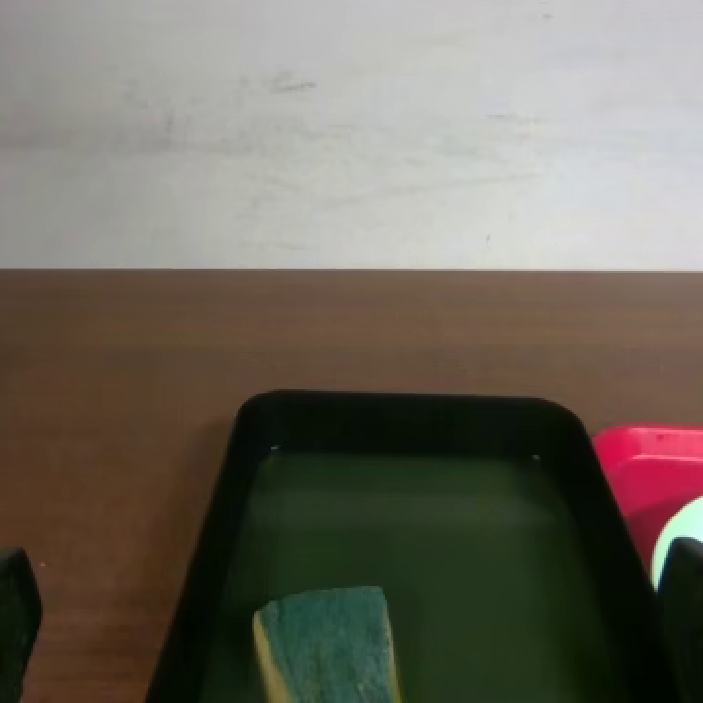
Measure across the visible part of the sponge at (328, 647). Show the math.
Actual size ≈ 5.1 cm
Endpoints: (256, 653), (390, 643)
Size in the image = √((390 − 256)² + (653 − 643)²) = 134 px
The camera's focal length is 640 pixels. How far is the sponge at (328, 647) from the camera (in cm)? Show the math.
Depth = focal length × actual size ÷ size in the image = 640 × 5.1 ÷ 134 = 24.4 cm
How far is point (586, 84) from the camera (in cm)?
54.8
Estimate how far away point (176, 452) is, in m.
0.381
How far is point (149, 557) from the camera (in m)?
0.309
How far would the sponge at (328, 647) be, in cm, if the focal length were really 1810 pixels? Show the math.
Depth = focal length × actual size ÷ size in the image = 1810 × 5.1 ÷ 134 = 68.9 cm
